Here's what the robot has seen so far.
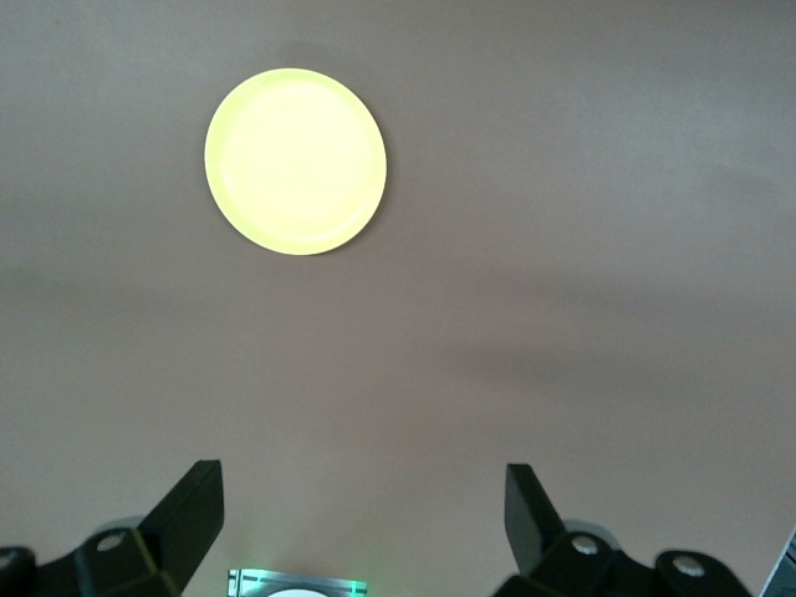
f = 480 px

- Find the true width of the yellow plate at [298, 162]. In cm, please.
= 18.8
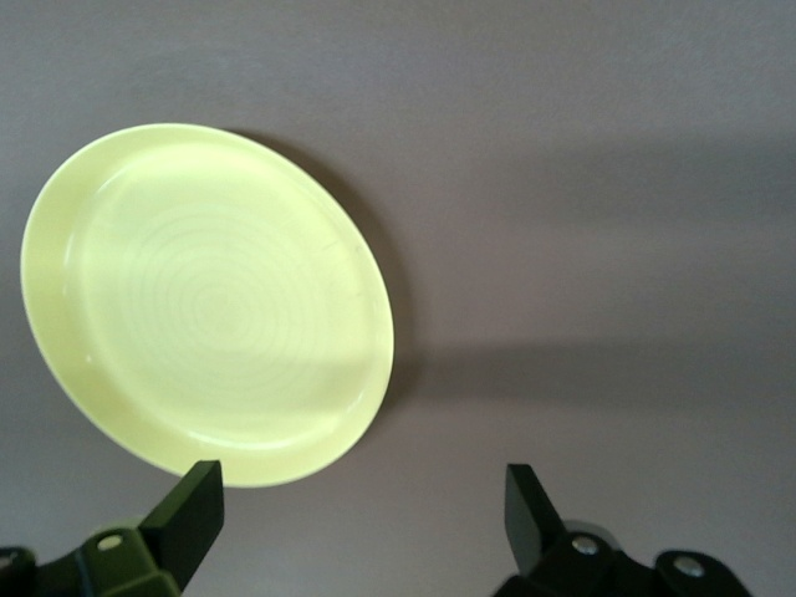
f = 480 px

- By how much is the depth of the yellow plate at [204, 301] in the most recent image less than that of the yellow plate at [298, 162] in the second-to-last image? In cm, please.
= 26.7
